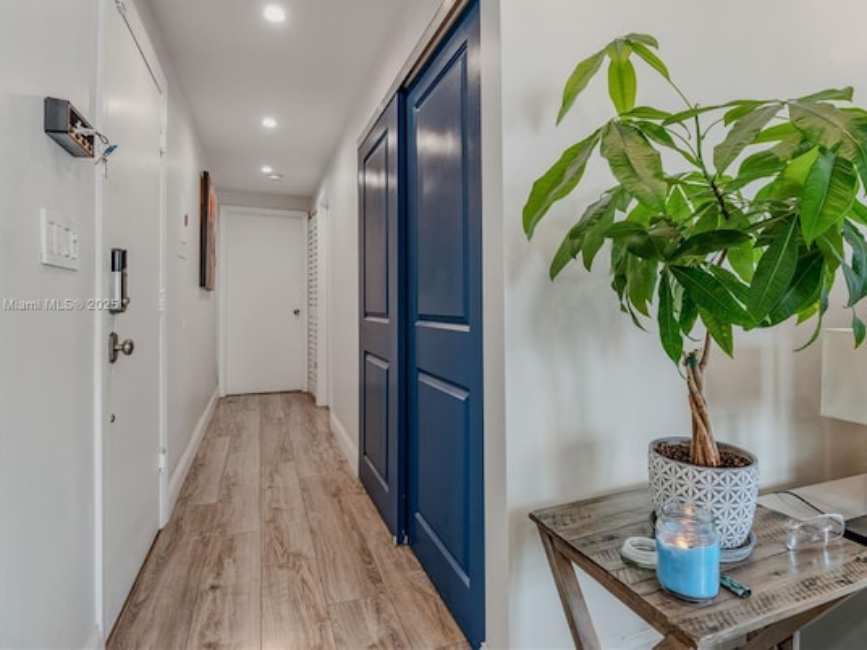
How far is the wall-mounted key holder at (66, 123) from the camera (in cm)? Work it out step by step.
Endpoints: (43, 104), (94, 151)
Physical span ≈ 16.6 cm
Span in the image = √((94 - 43)² + (151 - 104)²) = 69 px
Focal length ≈ 450 px
Depth = focal length × physical span / span in the image = 450 × 16.6 / 69 = 108.3 cm
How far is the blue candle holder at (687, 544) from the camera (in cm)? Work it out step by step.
Endpoints: (687, 501), (687, 600)
Physical span ≈ 17.2 cm
Span in the image = 600 - 501 = 99 px
Depth = focal length × physical span / span in the image = 450 × 17.2 / 99 = 78.2 cm
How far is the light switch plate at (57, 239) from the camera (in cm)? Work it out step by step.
Endpoints: (47, 209), (47, 265)
Physical span ≈ 13.9 cm
Span in the image = 265 - 209 = 56 px
Depth = focal length × physical span / span in the image = 450 × 13.9 / 56 = 111.7 cm
